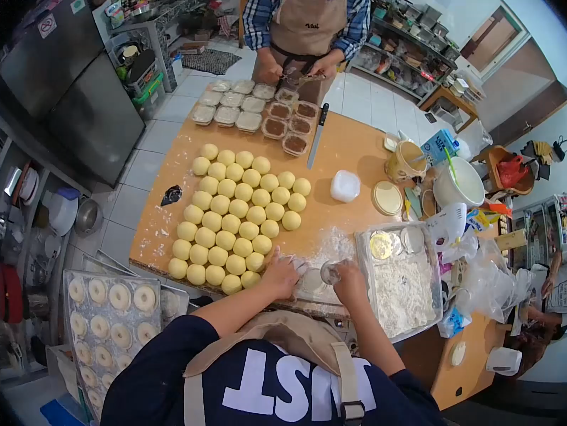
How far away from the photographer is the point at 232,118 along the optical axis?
0.656 metres

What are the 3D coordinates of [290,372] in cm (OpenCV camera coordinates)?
(0.7, 18.3, 20.2)

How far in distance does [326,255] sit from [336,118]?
0.521 m

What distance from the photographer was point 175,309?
49.3 cm

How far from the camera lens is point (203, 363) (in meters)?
0.193

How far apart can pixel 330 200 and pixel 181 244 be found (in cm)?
45.8

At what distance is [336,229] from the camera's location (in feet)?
2.113

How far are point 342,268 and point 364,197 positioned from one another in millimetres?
315

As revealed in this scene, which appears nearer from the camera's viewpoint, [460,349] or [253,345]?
[253,345]

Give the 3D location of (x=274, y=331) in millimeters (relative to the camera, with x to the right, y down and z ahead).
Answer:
(-12, 153, 255)

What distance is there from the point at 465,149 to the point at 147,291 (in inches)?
46.19

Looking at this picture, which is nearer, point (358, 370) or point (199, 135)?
point (358, 370)

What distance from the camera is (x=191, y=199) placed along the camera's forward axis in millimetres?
594

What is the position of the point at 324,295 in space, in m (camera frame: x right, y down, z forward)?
(0.115, 0.232, 0.573)

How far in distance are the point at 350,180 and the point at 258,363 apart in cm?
56.0

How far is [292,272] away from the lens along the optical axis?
1.701 feet

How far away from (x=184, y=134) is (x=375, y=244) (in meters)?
0.710

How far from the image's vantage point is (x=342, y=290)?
439 millimetres

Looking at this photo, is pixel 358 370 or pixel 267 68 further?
pixel 267 68

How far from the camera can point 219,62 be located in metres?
1.692

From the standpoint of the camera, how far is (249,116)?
66.8cm
